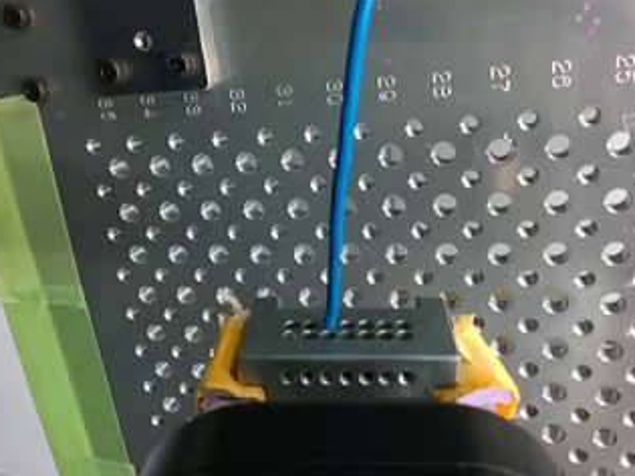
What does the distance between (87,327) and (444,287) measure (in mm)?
178

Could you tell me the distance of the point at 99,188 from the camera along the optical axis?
27.5 centimetres

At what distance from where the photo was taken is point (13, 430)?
346 mm

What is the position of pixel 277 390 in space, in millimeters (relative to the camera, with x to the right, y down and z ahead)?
(-7, 27, 108)

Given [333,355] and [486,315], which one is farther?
[486,315]

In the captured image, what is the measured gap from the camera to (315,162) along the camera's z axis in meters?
0.241

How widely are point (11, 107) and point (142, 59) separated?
7.3 cm

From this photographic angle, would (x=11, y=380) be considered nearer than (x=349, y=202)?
No

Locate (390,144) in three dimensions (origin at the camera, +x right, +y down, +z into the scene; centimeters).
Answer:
(2.8, -3.6, 23.0)

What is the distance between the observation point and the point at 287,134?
0.789 feet

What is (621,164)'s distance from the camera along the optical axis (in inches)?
8.22

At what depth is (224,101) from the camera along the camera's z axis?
0.244 m

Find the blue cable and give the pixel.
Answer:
(339, 196)

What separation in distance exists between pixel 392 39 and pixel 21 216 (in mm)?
192

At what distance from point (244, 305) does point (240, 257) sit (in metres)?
0.023

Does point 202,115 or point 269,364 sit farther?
point 202,115

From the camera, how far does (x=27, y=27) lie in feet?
0.847

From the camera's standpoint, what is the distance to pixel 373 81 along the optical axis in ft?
0.735
